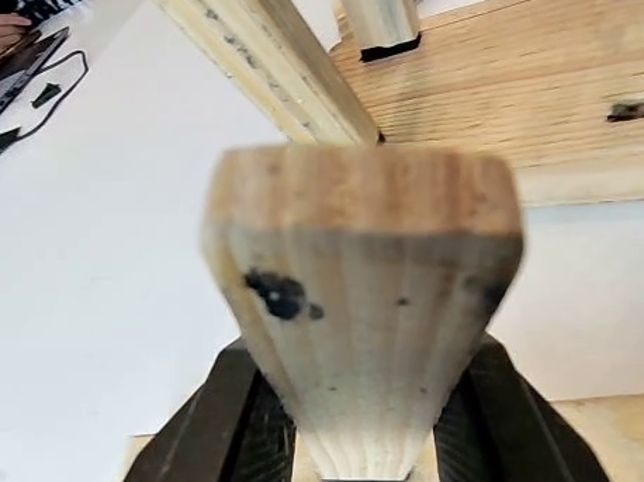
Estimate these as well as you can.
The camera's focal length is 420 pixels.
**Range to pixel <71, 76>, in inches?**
about 25.0 in

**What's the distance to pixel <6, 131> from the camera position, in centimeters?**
about 61.1 cm

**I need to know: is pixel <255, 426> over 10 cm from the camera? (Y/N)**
N

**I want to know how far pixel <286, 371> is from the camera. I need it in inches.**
about 2.4 in

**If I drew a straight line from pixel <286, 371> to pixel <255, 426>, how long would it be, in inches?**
about 0.4 in

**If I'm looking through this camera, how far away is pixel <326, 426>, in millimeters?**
about 74 mm

